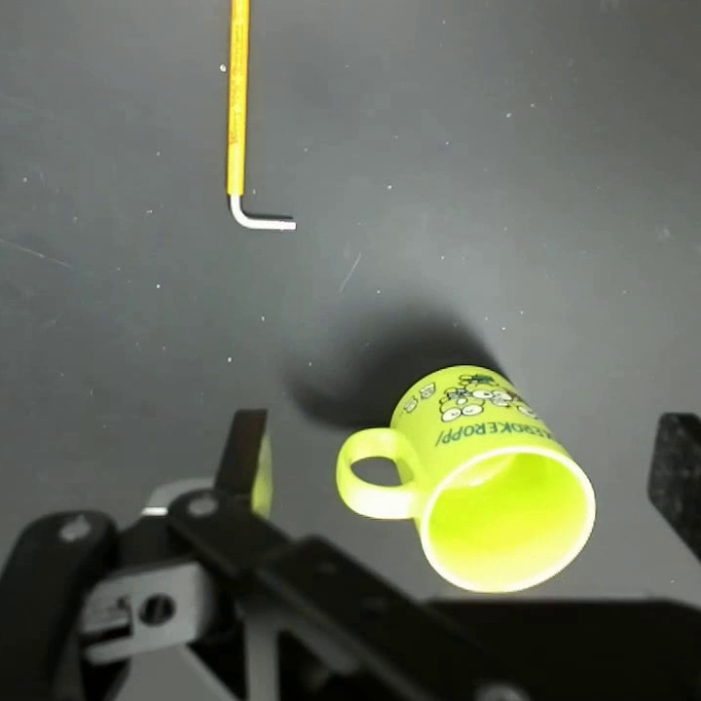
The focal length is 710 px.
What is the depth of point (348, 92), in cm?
35.2
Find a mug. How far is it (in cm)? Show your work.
Location: (495, 495)
Endpoints: (398, 406), (540, 581)
Size in pixels = √((540 - 398)² + (581 - 406)²) = 225 px
Real size ≈ 12.0 cm
Depth = focal length × real size / size in pixels = 710 × 12.0 / 225 = 37.9 cm
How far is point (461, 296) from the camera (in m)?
0.401
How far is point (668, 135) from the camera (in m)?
0.377
